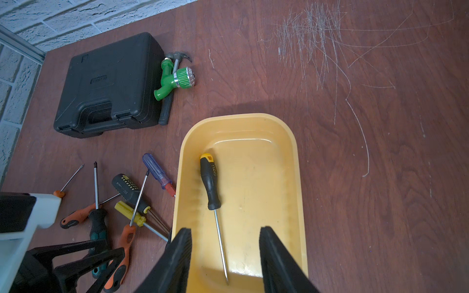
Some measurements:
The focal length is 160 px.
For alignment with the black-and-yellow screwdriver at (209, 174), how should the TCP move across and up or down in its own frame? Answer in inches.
1.2 inches to the left; 3.0 inches down

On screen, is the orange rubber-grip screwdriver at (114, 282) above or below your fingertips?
Below

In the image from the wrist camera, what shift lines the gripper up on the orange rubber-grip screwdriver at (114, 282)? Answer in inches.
7.7 inches to the left; 9.5 inches down

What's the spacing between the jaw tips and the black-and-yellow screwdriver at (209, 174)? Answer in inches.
Approximately 7.0 inches

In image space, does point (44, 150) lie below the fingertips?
No

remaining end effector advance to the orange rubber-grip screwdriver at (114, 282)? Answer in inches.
Approximately 3.6 inches

